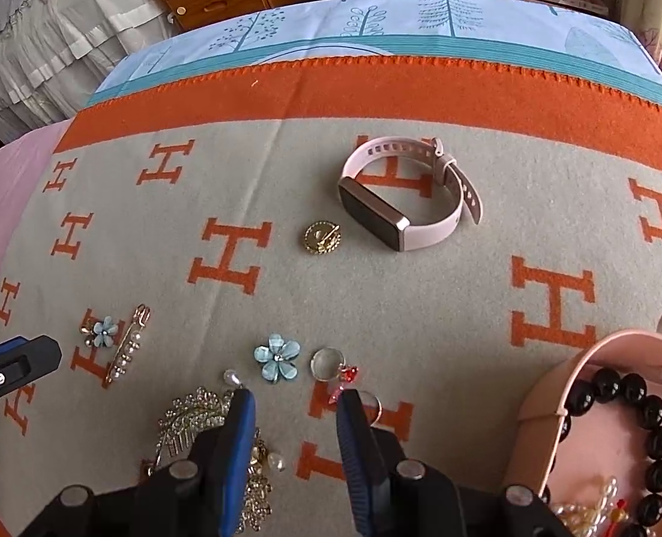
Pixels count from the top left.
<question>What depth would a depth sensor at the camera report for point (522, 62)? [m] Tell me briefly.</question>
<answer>About 0.23 metres.</answer>
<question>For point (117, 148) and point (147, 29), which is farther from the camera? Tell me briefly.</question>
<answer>Point (147, 29) is the farther one.</answer>
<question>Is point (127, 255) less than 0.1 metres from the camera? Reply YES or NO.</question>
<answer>NO</answer>
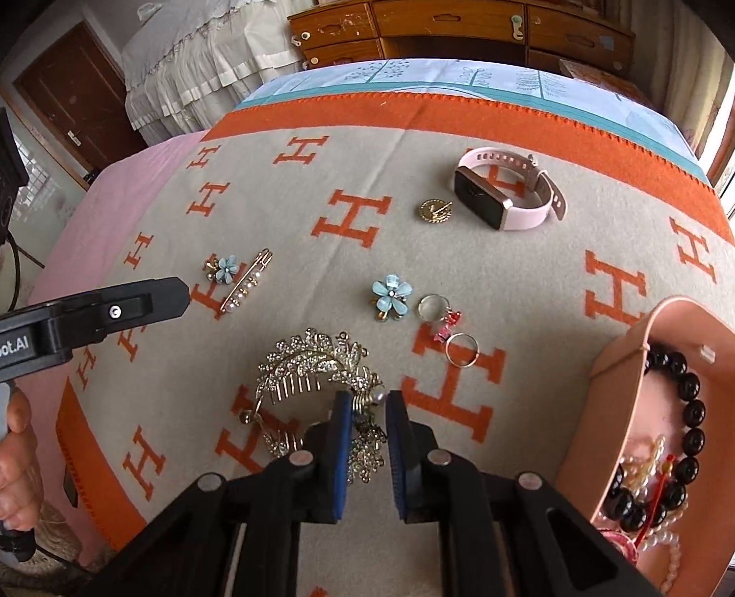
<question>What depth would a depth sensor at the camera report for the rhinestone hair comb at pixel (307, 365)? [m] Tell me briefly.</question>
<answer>About 0.13 metres.</answer>
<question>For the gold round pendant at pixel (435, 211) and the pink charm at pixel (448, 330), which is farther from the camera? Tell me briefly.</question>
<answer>The gold round pendant is the farther one.</answer>
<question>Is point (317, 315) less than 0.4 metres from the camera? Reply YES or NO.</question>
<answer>YES</answer>
